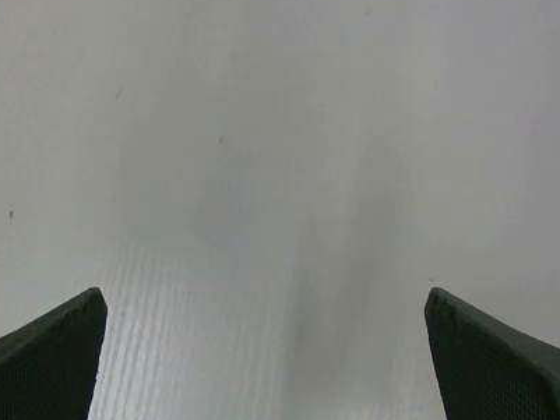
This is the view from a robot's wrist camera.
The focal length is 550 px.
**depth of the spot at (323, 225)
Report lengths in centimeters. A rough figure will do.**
The depth is 28 centimeters.

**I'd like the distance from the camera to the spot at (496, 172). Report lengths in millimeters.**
278 millimeters from the camera.

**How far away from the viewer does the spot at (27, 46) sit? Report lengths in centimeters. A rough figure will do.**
31 centimeters.

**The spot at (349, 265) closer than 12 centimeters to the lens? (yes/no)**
No

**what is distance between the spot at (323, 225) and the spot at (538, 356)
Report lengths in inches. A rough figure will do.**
That's roughly 7 inches.

